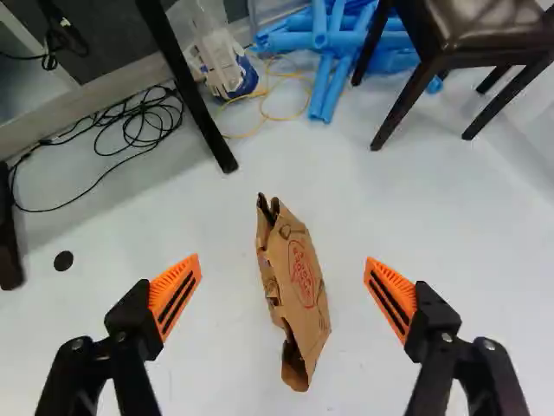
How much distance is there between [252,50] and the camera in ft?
3.46

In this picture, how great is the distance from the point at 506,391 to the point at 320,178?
0.80m

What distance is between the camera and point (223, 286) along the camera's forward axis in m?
0.71

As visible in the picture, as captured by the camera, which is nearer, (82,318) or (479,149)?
(82,318)

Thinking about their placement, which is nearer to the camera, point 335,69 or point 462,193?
point 462,193

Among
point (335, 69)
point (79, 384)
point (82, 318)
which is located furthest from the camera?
point (335, 69)

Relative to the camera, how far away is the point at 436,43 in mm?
502

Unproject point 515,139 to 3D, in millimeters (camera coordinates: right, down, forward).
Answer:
(1044, -348, 905)

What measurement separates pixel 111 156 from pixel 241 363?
38.87 inches

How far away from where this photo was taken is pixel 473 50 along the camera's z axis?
0.50 m

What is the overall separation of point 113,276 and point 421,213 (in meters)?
1.16

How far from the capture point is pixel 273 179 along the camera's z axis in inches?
33.22

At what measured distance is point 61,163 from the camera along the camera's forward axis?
0.89 metres

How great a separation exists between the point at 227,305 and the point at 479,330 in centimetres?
83.3

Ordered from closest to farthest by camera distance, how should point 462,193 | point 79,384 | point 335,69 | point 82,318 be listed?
point 79,384 → point 82,318 → point 462,193 → point 335,69

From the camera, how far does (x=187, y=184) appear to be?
0.84m

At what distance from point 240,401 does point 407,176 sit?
0.98 meters

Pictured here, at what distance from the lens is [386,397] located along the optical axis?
603 mm

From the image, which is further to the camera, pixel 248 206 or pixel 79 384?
pixel 248 206

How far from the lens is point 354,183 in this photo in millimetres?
834

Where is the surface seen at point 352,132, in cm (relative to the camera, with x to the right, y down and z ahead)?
(29.9, -37.4, 91.6)

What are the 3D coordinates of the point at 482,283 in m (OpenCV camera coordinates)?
(0.684, 0.233, 0.705)

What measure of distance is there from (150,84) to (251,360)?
1270 millimetres
